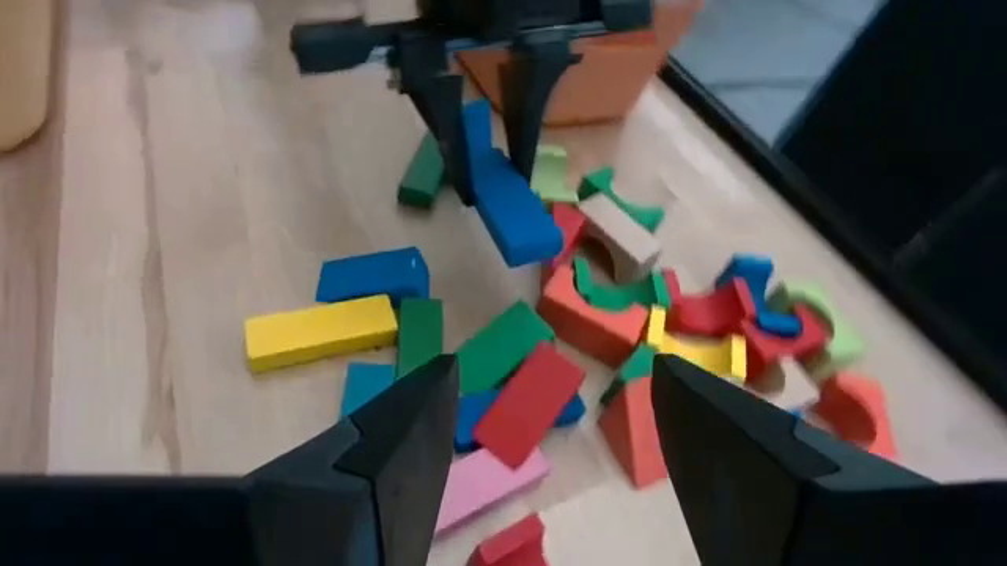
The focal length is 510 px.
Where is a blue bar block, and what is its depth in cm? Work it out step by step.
Position in the image: (389, 272)
Edge pixels: (317, 289), (427, 271)
Span in pixels = √((427 − 317)² + (289 − 271)²) = 111 px
Physical span ≈ 6.5 cm
Distance from the camera = focal length × physical span / span in pixels = 510 × 6.5 / 111 = 29.9 cm
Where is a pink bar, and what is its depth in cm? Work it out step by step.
Position in the image: (483, 480)
Edge pixels: (469, 456), (493, 501)
Span in pixels = √((493 − 469)² + (501 − 456)²) = 51 px
Physical span ≈ 2.3 cm
Distance from the camera = focal length × physical span / span in pixels = 510 × 2.3 / 51 = 23.0 cm
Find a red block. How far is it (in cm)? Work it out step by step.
Position in the image: (540, 390)
Edge pixels: (493, 454), (563, 357)
Span in pixels = √((563 − 493)² + (454 − 357)²) = 120 px
Physical span ≈ 5.9 cm
Distance from the camera = focal length × physical span / span in pixels = 510 × 5.9 / 120 = 25.1 cm
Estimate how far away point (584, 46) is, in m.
0.40
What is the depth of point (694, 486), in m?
0.09
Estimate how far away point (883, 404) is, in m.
0.30
